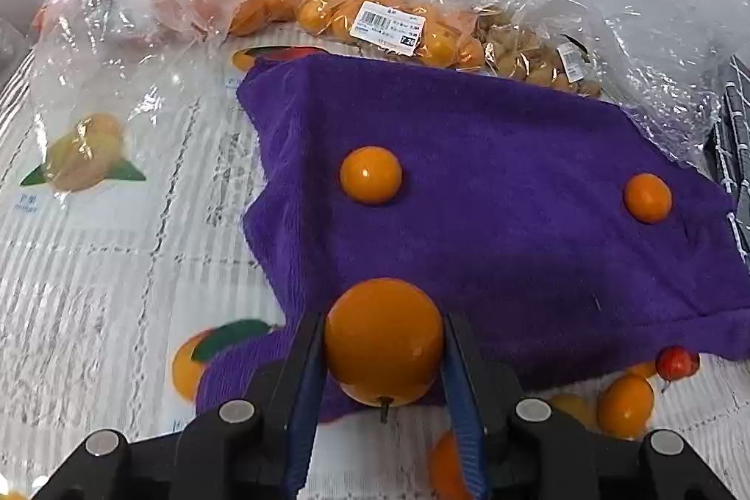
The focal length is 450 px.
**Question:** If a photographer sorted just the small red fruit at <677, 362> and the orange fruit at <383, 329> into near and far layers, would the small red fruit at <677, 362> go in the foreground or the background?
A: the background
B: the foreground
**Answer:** A

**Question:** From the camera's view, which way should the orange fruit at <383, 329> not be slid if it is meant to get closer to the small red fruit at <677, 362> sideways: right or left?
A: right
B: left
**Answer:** B

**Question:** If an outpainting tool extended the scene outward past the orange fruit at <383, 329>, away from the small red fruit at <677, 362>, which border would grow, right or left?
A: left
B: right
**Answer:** A

